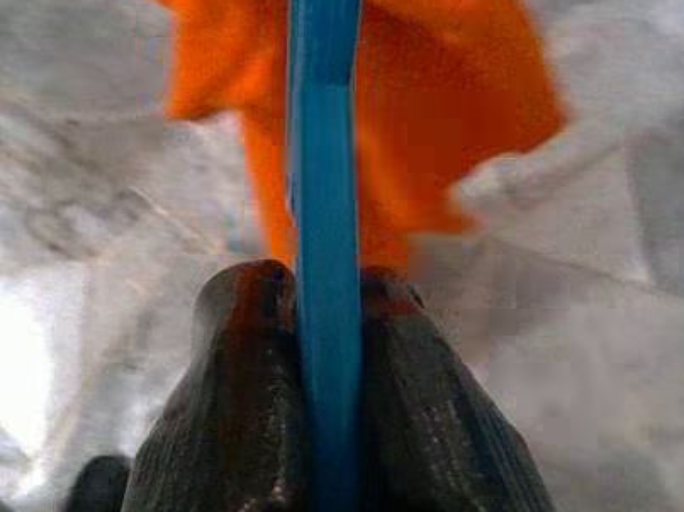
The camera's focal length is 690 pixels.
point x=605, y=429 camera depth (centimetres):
67.8
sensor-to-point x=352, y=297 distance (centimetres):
7.2
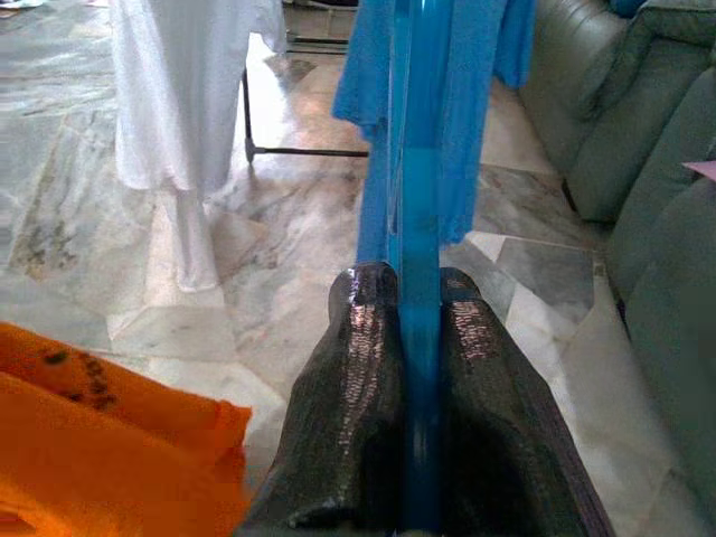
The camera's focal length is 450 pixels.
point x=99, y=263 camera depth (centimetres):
100.7
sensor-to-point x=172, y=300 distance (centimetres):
95.3
